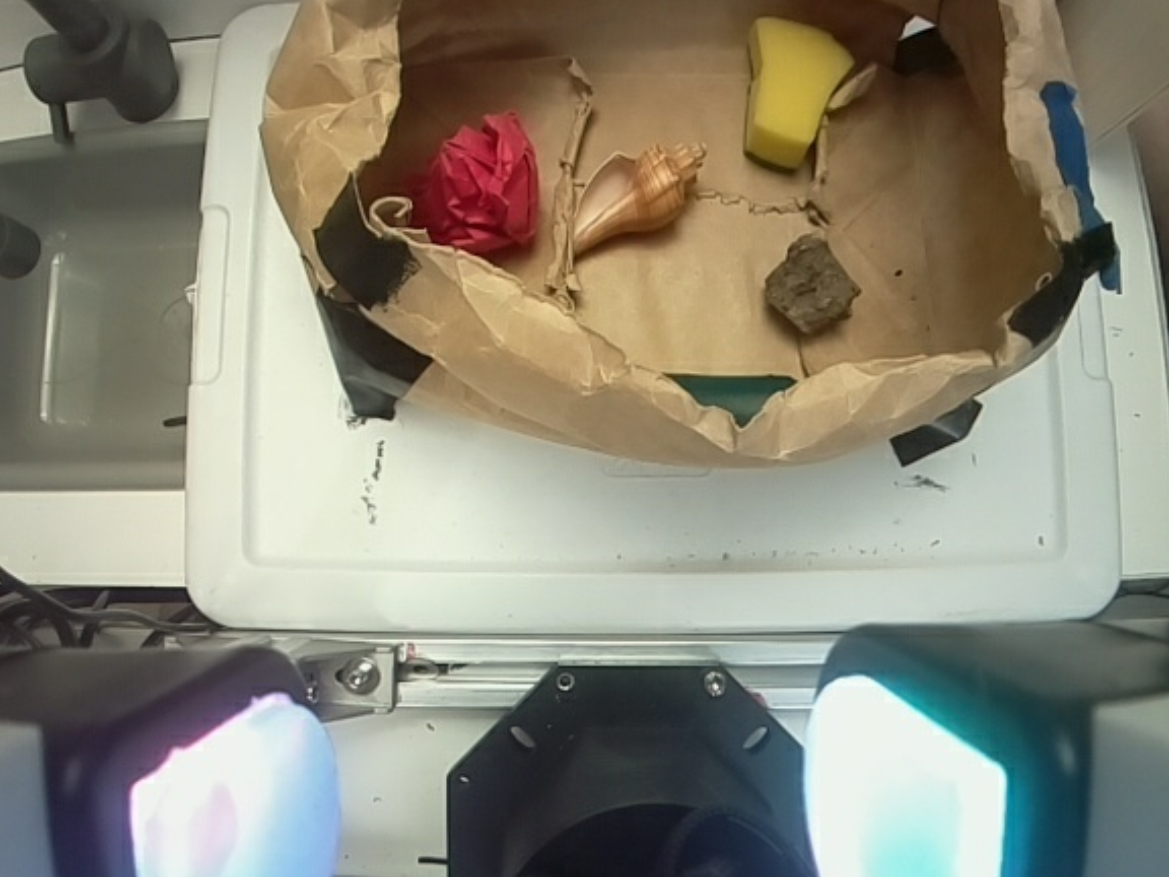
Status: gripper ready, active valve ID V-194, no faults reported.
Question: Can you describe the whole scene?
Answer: An open brown paper bag, patched with black and blue tape, sits on a white plastic lid beside a grey basin. Inside it are a crumpled red object, a seashell, a yellow foam-like piece, a brownish lump and a partly hidden dark green item. Parts of a dark gripper with two brightly glowing pads show along the bottom edge.

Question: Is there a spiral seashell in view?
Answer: Yes, there is.

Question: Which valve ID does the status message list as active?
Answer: The active valve ID is V-194.

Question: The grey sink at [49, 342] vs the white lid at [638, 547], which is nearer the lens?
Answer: white lid

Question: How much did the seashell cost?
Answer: Can't tell from the photo.

